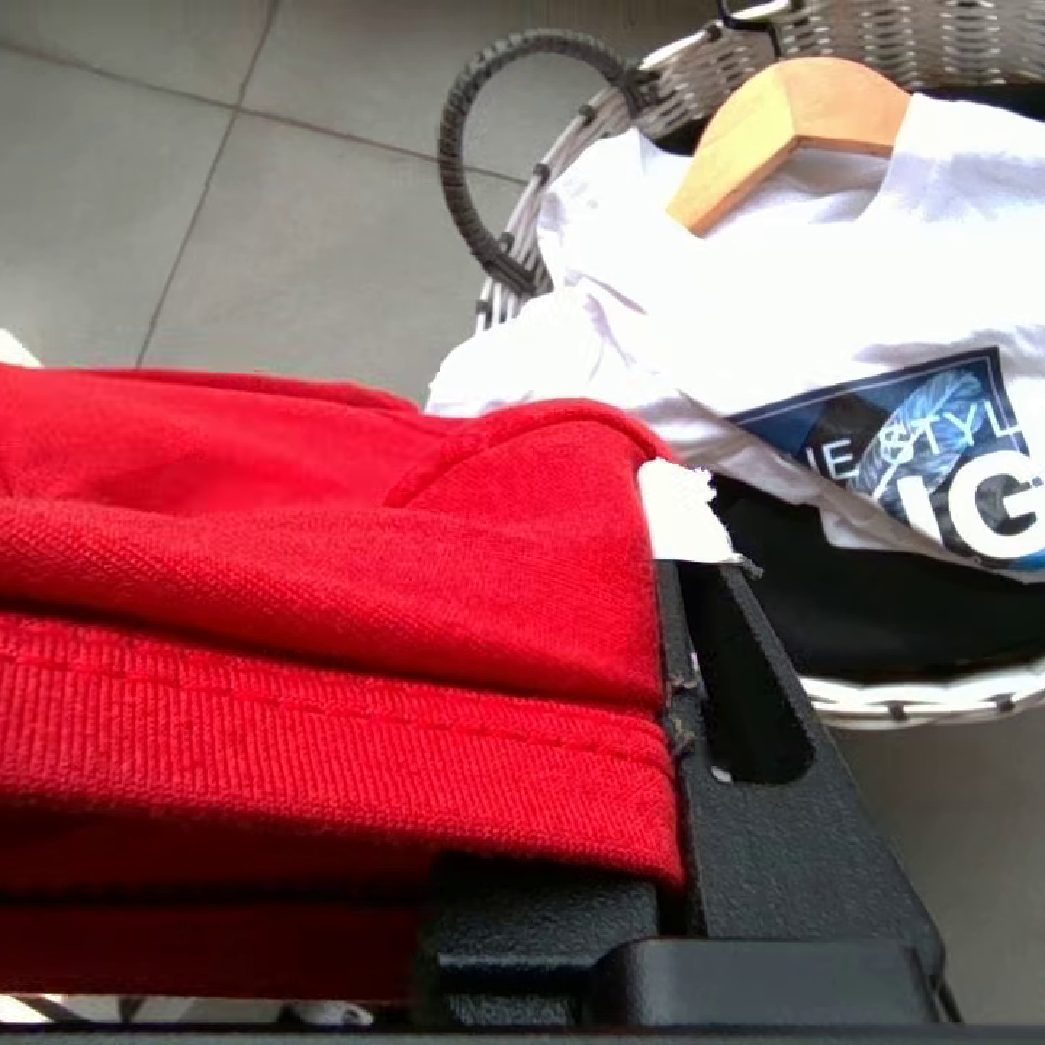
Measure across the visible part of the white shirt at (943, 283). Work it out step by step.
Actual size ≈ 20.4 cm
Opposite edges: (937, 103), (954, 558)
Apparent size = √((954 − 937)² + (558 − 103)²) = 455 px
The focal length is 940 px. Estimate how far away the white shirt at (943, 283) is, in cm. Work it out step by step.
Distance = focal length × actual size / apparent size = 940 × 20.4 / 455 = 42.1 cm
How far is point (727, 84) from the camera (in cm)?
49.6
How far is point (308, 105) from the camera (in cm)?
97.2
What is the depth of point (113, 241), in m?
1.046
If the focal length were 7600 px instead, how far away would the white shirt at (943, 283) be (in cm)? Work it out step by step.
Distance = focal length × actual size / apparent size = 7600 × 20.4 / 455 = 340.7 cm
